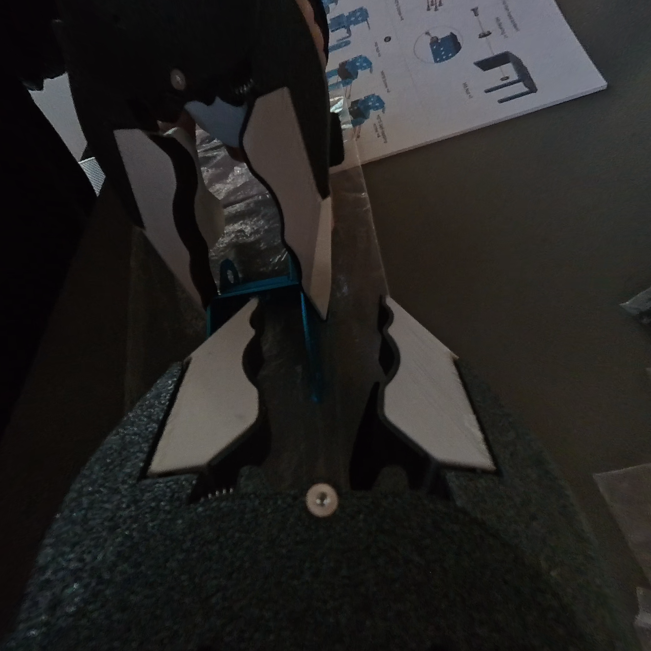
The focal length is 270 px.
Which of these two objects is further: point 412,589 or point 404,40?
point 404,40

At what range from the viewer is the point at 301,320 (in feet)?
0.553

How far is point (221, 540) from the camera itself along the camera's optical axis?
4.6cm

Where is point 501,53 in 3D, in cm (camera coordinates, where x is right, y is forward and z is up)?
(12.0, 18.6, 18.5)

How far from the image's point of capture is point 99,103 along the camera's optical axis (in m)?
0.111

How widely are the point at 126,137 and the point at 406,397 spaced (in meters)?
0.152

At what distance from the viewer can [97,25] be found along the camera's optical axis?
0.096 metres

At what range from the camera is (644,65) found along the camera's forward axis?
165mm

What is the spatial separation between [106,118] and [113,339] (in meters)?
0.136

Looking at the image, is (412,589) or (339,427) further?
(339,427)

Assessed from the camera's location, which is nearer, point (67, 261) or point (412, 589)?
point (412, 589)

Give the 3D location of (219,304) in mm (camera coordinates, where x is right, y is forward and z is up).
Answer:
(-62, 161, 12)

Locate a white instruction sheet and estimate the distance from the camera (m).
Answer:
(457,70), 0.190 m

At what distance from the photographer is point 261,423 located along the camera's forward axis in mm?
71

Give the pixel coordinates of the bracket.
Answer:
(254, 283)

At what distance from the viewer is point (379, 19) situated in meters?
0.212

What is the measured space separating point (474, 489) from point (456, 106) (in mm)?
228

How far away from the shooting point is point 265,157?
113mm

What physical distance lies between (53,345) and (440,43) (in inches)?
14.02
